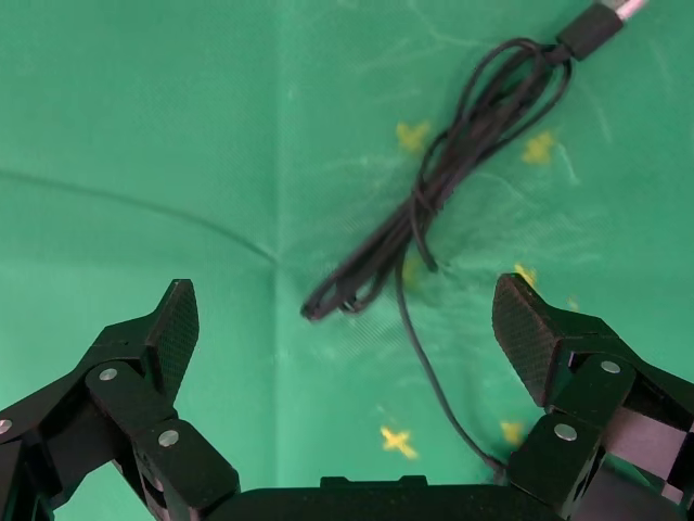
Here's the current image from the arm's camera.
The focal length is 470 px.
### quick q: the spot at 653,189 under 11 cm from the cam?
No

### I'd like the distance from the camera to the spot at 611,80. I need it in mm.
It's 208 mm away.

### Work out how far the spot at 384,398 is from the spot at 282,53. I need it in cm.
roughly 17.3 cm

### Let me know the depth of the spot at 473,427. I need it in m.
It's about 0.250 m away.

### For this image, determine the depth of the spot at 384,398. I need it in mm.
It's 247 mm away.

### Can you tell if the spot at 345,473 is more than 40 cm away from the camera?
No

